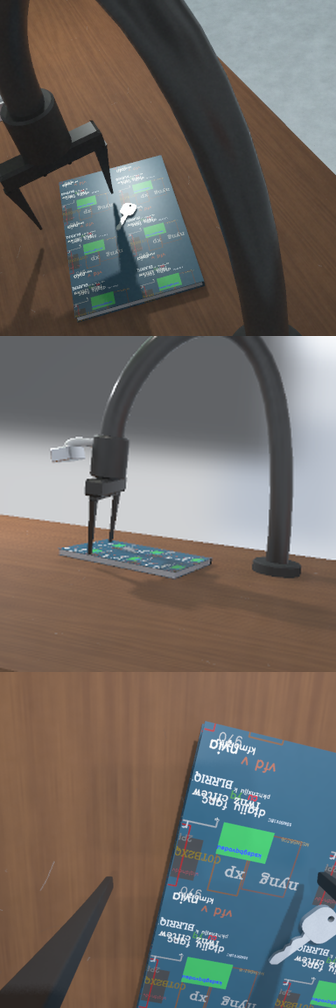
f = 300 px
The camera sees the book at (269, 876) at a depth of 170 mm.
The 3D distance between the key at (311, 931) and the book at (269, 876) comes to 43 mm.
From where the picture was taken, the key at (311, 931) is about 176 mm away.
